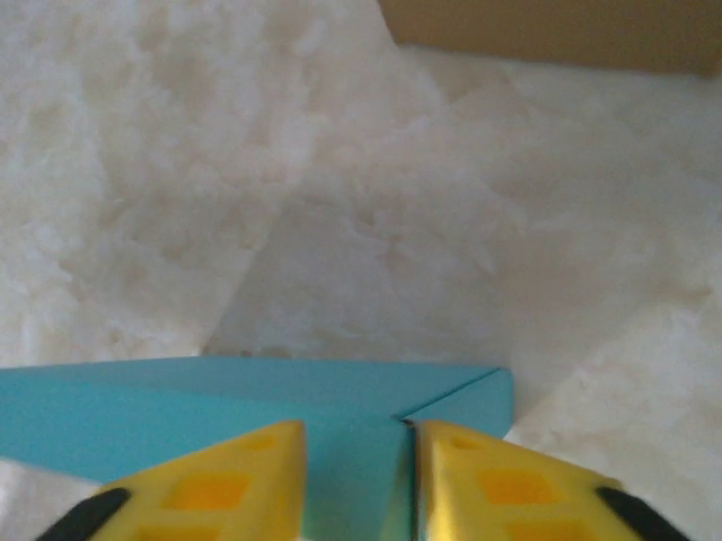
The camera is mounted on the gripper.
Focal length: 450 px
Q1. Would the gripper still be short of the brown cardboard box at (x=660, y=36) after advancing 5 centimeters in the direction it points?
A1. yes

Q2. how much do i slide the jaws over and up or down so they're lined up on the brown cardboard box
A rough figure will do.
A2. right by 11 centimeters, up by 8 centimeters

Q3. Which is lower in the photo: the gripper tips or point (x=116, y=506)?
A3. point (x=116, y=506)

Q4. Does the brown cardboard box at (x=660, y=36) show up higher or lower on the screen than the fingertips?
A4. higher

